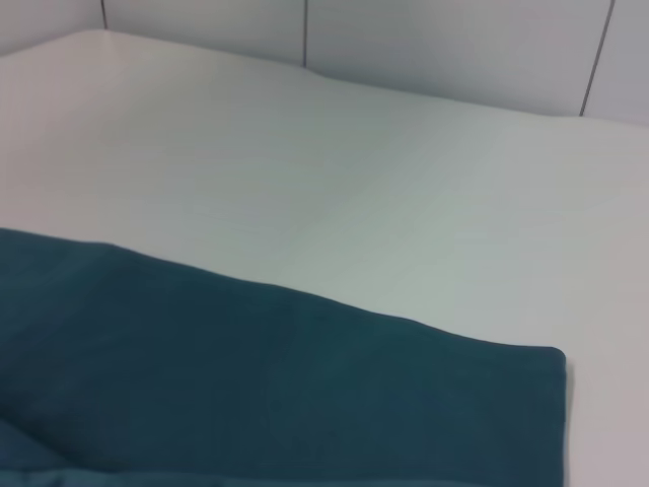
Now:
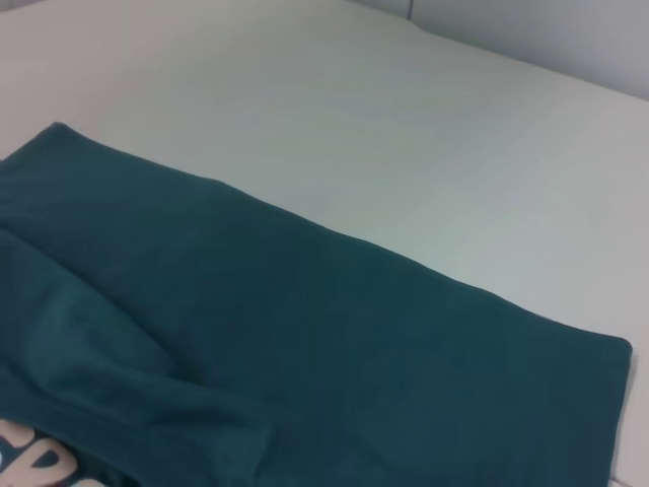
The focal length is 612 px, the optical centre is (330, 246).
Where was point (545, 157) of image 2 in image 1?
[452, 179]
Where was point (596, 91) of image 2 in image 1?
[495, 113]
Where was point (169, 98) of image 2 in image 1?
[52, 167]
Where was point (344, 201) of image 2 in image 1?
[247, 246]
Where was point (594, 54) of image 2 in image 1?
[487, 78]
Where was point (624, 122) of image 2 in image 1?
[525, 138]
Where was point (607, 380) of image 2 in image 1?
[542, 394]
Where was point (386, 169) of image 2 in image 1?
[291, 209]
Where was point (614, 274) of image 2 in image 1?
[534, 283]
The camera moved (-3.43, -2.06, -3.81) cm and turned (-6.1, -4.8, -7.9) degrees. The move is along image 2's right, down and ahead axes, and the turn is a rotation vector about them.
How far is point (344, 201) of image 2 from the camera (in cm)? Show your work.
Same point in image 1: (247, 246)
Lens distortion: small
Without the rotation = (247, 246) rotated by (6.1, 4.8, 7.9) degrees = (304, 173)
Shift in x = 304 - 344 = -40 px
Pixels from centre = 304 - 330 = -26 px
Depth = (focal length * move right - pixels from centre * move ahead) / shift = (612 * (-3.43) - (-26) * (-3.81)) / (-40) = (-2099.16 - 99.06) / (-40) = -2198.22 / (-40) = 55.0 cm
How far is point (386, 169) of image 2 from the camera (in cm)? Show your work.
Same point in image 1: (291, 209)
Lens distortion: small
Without the rotation = (291, 209) rotated by (6.1, 4.8, 7.9) degrees = (352, 142)
Shift in x = 352 - 386 = -34 px
Pixels from centre = 352 - 330 = 22 px
Depth = (focal length * move right - pixels from centre * move ahead) / shift = (612 * (-3.43) - 22 * (-3.81)) / (-34) = (-2099.16 - (-83.82)) / (-34) = -2015.34 / (-34) = 59.3 cm
